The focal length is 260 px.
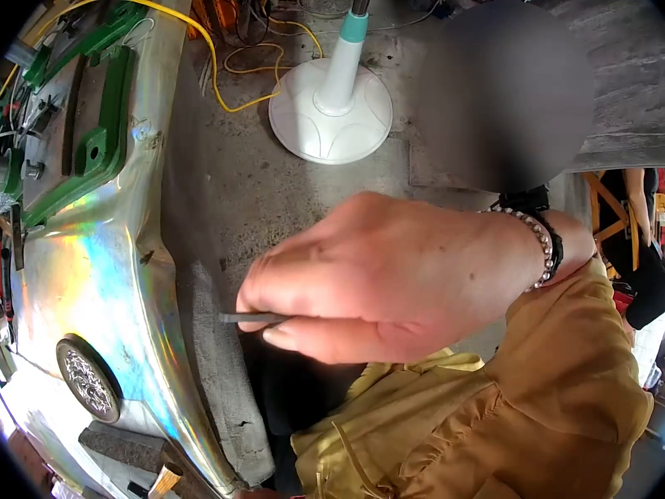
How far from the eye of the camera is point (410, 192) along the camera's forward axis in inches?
30.49

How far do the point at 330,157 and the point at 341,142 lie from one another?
2.08 inches

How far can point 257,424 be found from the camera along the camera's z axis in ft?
0.897

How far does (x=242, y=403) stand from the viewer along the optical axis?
10.38 inches

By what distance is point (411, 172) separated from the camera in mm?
749

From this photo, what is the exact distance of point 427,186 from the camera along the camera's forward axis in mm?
767

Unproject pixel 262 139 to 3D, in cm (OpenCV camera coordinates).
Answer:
(-20.8, -31.8, 67.9)

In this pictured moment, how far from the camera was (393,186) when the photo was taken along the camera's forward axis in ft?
2.480

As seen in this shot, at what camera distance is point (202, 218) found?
339 millimetres

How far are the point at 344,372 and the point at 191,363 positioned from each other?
19.0 cm

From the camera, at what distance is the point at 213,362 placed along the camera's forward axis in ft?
0.821

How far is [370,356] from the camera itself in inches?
3.52

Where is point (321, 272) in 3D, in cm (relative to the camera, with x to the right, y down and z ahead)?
(-0.3, 0.7, 7.5)

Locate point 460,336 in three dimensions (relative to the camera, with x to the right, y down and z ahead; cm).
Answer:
(5.1, 3.5, 9.0)
